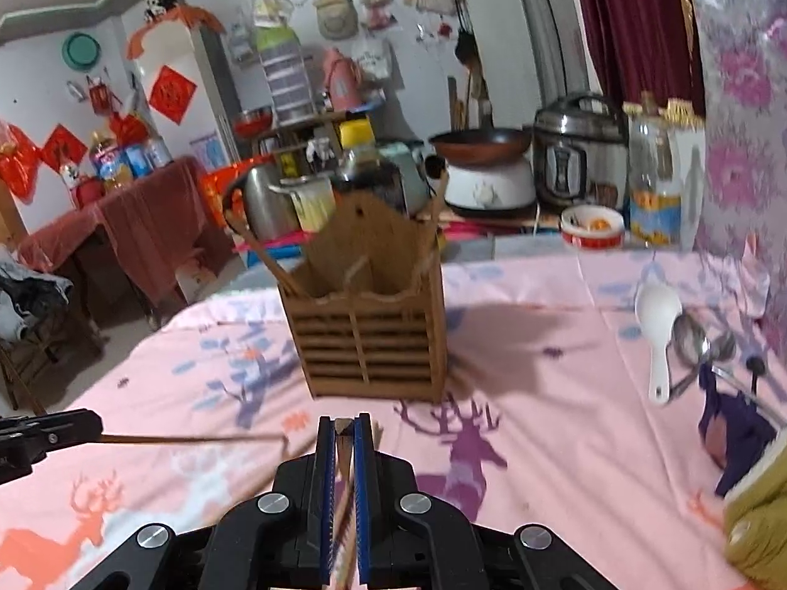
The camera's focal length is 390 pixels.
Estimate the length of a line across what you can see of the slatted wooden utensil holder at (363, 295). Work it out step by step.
True size ≈ 18.4 cm
Opposite edges: (332, 216), (345, 395)
Size in the image = √((345 - 332)² + (395 - 216)²) = 179 px
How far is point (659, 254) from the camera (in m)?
0.450
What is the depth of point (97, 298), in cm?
219.5
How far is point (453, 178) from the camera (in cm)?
82.4
